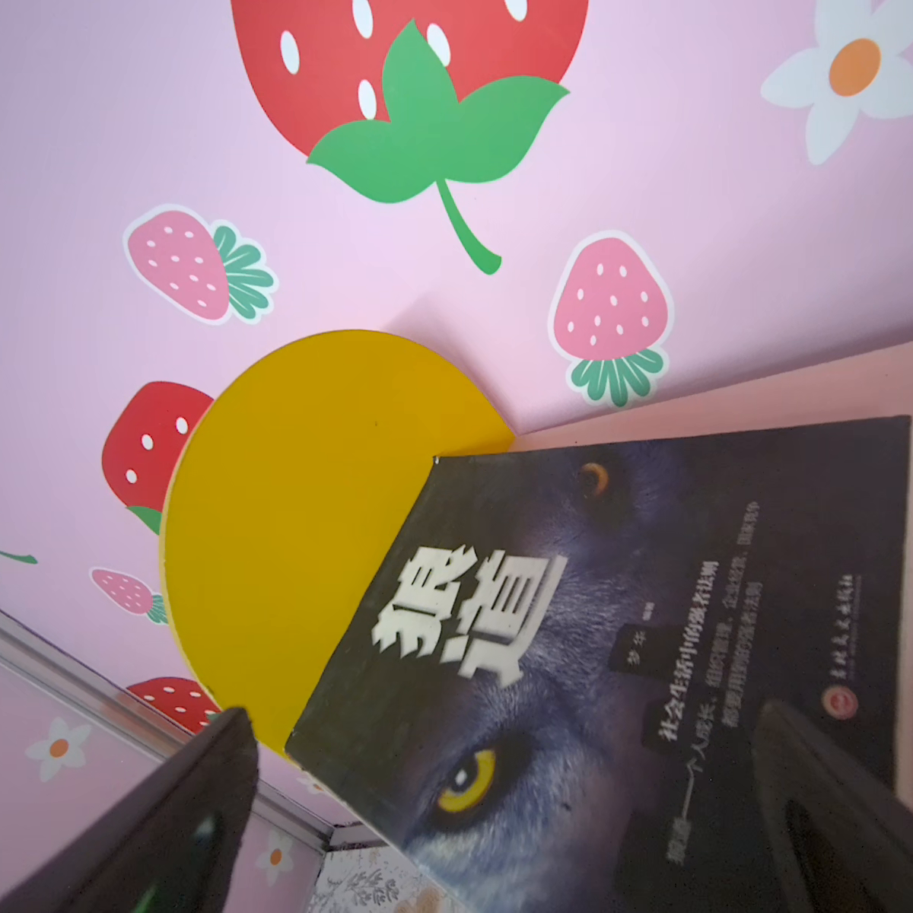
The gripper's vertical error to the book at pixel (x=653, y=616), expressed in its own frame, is 20 millimeters down.
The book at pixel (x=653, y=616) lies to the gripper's right.
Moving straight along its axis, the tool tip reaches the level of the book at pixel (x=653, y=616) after 49 millimeters.
